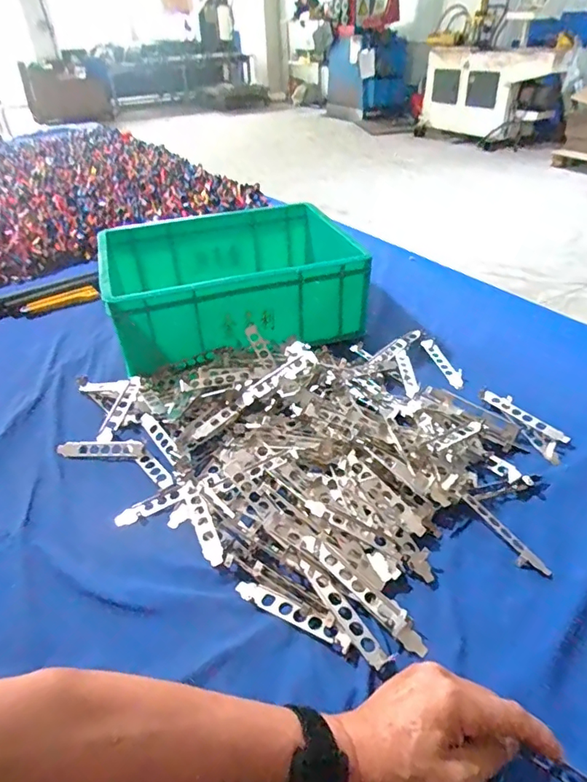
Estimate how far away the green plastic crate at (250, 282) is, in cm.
86.3
